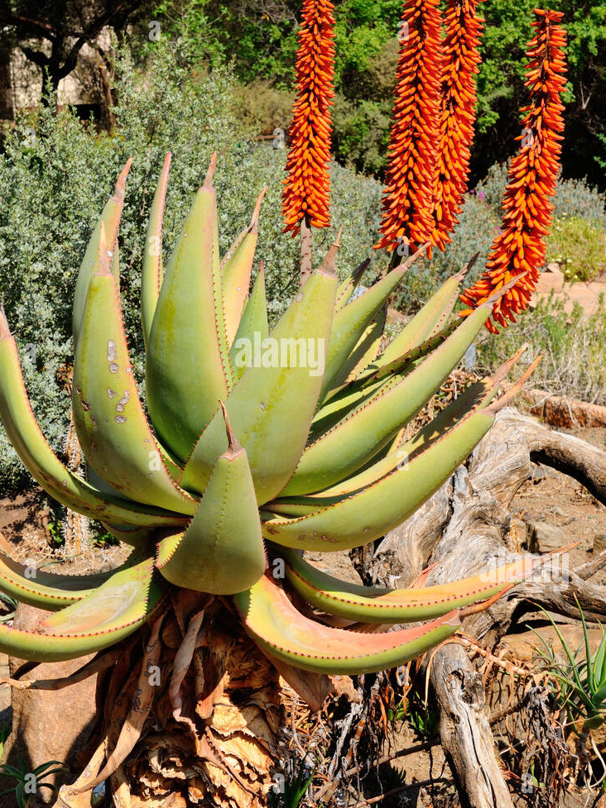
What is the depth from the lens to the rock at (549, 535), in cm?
494.9
